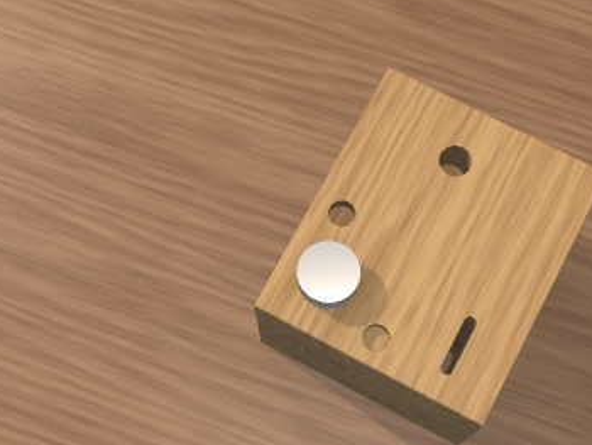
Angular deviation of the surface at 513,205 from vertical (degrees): 90°
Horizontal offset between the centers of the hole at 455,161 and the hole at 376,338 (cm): 7.8 centimetres
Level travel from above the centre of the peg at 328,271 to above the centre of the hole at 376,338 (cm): 2.9 centimetres
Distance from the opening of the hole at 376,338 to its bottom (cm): 0.4 centimetres
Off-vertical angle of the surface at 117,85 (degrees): 90°
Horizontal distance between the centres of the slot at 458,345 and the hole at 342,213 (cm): 6.8 centimetres
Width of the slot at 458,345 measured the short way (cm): 0.5 centimetres
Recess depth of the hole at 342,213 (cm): 0.7 centimetres
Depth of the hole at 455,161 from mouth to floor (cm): 2.0 centimetres
